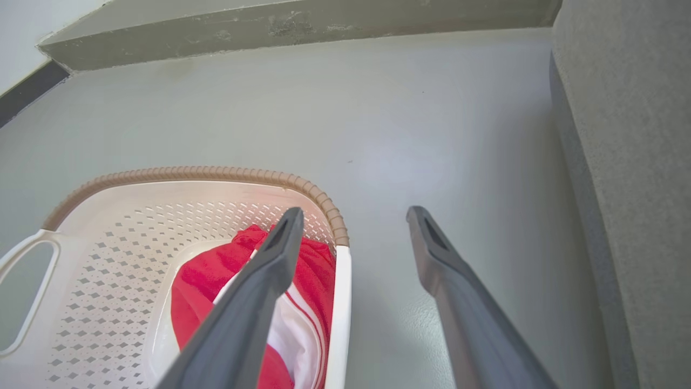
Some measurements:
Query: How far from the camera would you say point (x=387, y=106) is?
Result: 43.6cm
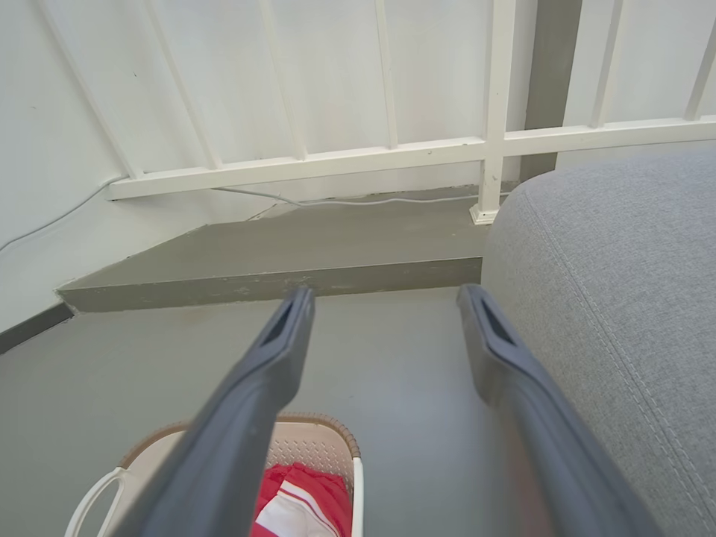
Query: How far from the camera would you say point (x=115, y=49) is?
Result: 75.5cm
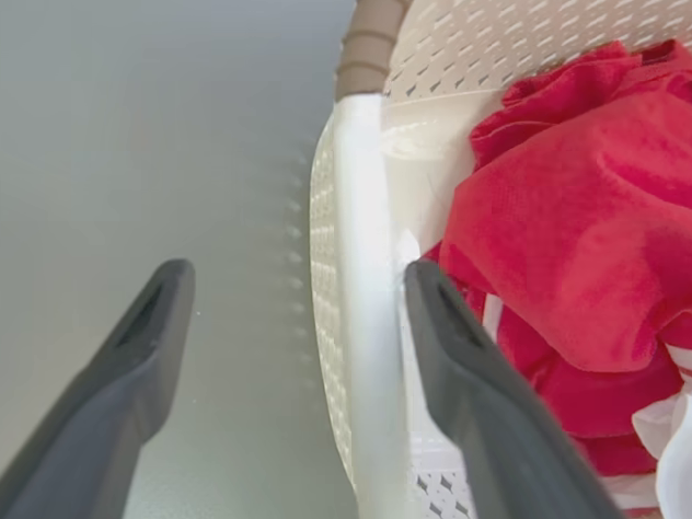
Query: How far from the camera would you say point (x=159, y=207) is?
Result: 24.0cm
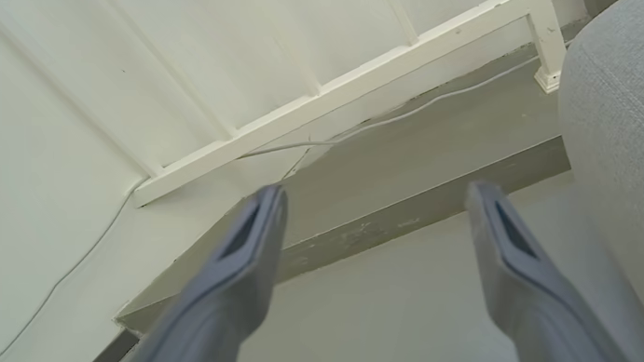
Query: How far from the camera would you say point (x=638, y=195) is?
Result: 29.9cm
